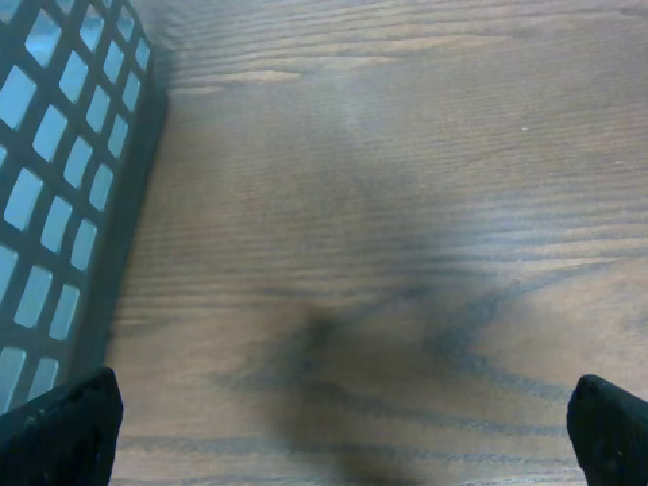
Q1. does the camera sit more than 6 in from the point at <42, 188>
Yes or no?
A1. Yes.

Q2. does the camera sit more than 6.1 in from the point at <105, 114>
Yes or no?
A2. Yes.

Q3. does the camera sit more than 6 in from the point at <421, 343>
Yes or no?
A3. Yes.

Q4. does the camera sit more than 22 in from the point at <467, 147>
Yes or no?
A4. No.

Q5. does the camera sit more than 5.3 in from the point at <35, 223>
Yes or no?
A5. Yes.

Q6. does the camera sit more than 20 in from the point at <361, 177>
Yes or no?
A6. No.

